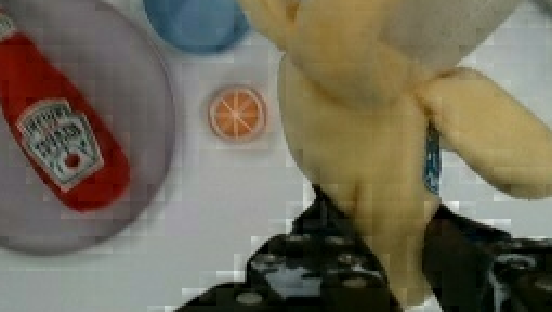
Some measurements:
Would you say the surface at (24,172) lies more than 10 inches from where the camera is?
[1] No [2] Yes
2
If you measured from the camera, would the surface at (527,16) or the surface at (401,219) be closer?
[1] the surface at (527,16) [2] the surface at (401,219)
2
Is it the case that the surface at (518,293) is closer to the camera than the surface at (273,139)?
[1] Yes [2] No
1
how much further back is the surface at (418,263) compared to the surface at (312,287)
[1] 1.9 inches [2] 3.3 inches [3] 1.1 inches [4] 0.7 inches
1
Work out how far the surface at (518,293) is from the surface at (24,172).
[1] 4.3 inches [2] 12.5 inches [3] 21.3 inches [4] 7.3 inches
3
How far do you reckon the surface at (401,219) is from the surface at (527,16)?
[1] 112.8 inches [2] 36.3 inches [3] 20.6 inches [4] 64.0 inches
3
